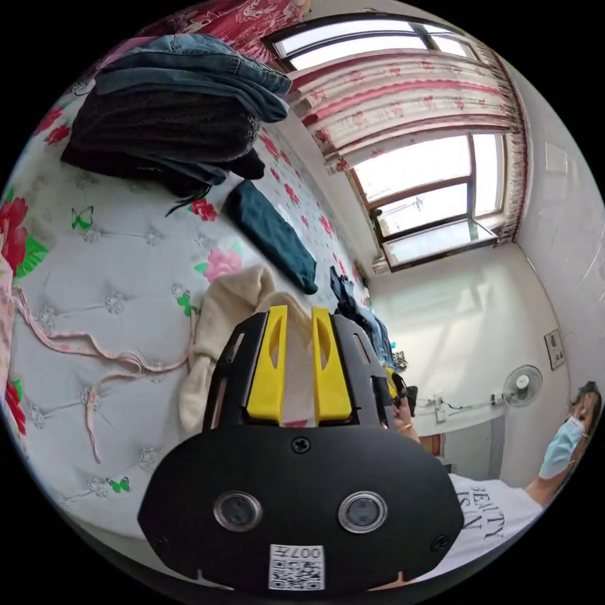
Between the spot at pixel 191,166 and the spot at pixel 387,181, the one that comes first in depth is the spot at pixel 191,166.
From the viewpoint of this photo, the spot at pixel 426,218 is one hundred seventy-four centimetres away.
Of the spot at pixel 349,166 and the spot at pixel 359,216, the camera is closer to the spot at pixel 349,166.
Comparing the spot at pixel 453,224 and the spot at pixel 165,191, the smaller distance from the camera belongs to the spot at pixel 165,191.
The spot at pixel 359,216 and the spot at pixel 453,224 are one hundred thirty-eight centimetres apart.
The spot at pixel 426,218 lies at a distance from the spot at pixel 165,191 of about two hundred forty-eight centimetres.
